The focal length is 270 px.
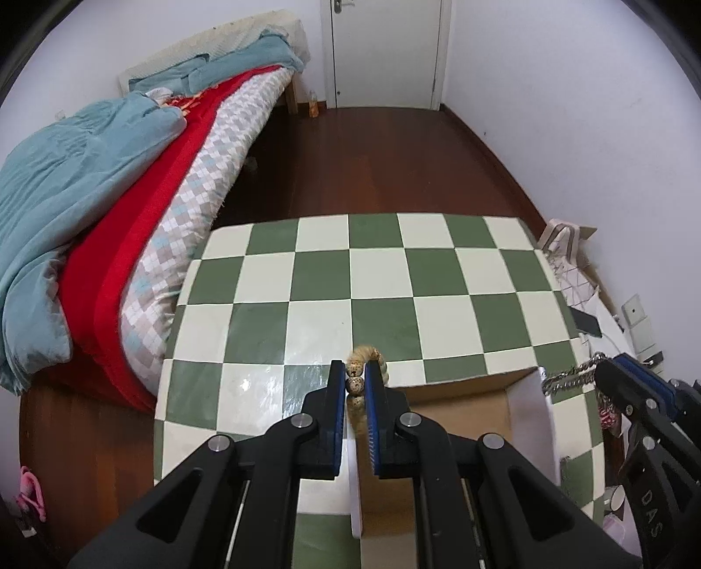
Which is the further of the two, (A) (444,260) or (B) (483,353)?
(A) (444,260)

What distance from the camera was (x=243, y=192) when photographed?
1190mm

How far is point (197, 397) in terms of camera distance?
25.9 centimetres

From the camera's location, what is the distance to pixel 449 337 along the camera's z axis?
0.298 meters

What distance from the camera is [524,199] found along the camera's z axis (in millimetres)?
1070

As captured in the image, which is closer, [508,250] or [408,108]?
[508,250]

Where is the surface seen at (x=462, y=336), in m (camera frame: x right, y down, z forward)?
(0.129, 0.046, 0.297)

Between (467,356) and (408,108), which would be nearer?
(467,356)

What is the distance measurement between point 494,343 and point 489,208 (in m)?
1.067

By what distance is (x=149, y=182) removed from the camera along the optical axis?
434 millimetres

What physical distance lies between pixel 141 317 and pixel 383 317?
0.342 meters

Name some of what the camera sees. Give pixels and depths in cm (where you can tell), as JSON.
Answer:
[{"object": "chain", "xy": [569, 378]}, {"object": "bed", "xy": [131, 210], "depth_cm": 38.0}, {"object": "green-and-white checkered table", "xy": [386, 280], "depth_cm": 34.0}, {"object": "open cardboard box", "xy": [521, 420], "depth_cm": 21.9}, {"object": "tan beaded bracelet", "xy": [356, 378]}]

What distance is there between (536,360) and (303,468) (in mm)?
328

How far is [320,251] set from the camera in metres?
0.367

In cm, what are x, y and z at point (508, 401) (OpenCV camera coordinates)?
(17.4, 11.6, 24.8)

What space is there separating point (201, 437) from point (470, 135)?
202.3 cm

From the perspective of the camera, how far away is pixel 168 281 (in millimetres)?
360

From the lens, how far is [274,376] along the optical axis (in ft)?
0.907
